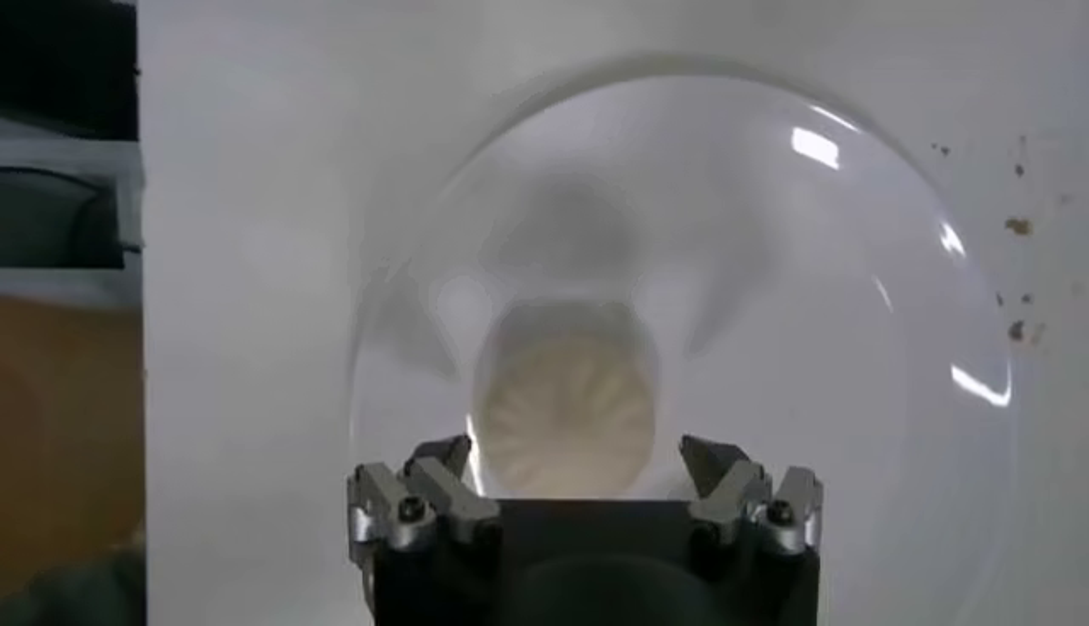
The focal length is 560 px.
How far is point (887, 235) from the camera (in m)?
0.268
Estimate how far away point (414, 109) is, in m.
0.265
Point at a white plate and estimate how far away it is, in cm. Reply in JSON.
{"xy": [689, 198], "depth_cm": 26.7}
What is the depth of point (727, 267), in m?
0.274
